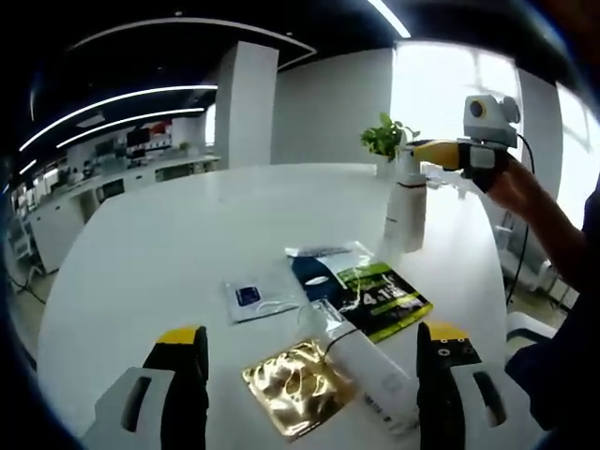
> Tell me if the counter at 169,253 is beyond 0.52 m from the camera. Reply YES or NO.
NO.
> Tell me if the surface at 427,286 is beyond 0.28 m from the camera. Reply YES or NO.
NO.
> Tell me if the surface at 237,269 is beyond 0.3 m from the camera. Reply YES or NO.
NO.
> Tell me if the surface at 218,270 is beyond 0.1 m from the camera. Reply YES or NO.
YES.
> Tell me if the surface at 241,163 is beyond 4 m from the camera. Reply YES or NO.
NO.
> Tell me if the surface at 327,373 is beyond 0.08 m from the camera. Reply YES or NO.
YES.
